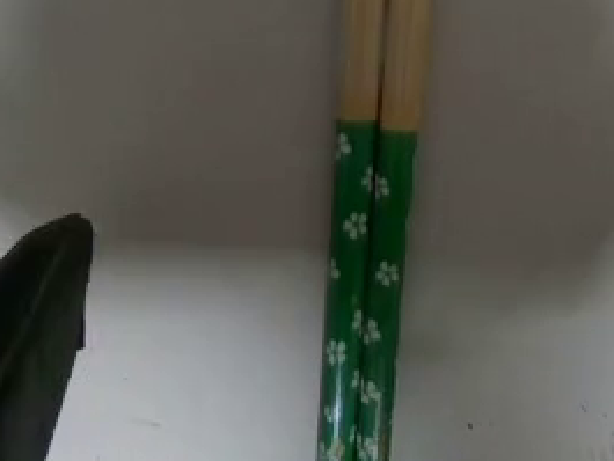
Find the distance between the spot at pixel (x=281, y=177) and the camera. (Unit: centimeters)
13.4 cm.
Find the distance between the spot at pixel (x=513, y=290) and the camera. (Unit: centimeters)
13.8 cm.
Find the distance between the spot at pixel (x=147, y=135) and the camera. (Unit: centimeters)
13.3 cm.
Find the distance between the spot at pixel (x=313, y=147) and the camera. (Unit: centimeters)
13.3 cm.
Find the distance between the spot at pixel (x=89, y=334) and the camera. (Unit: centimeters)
14.1 cm.
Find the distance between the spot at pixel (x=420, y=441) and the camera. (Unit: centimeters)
14.5 cm.
